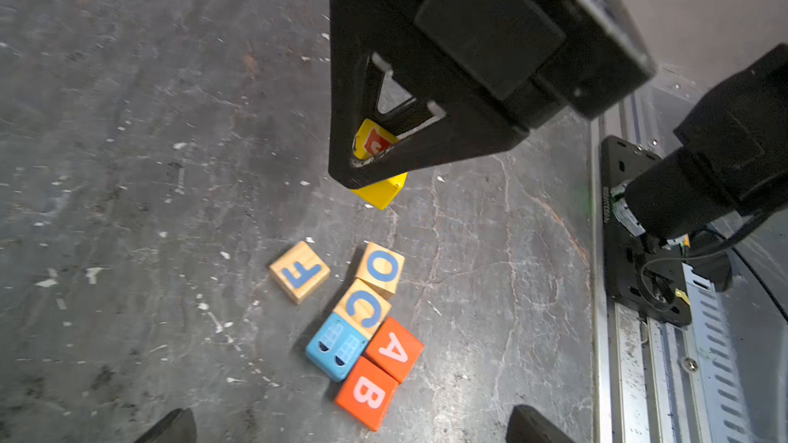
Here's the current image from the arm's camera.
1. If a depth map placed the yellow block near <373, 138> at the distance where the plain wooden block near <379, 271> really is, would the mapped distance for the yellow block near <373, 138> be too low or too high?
too high
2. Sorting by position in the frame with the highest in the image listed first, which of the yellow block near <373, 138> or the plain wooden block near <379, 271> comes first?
the yellow block
